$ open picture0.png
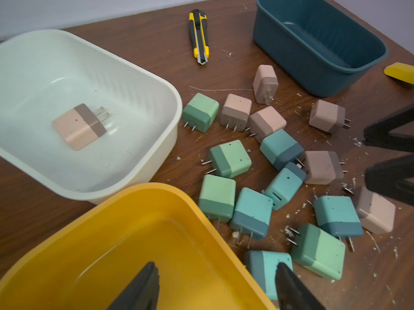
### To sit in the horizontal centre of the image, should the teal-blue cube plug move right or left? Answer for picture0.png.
left

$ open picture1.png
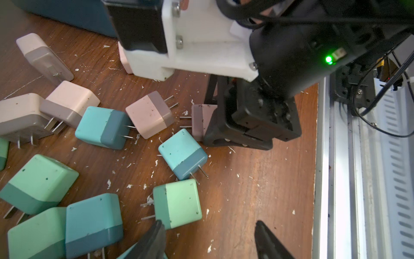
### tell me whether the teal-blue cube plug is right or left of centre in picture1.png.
left

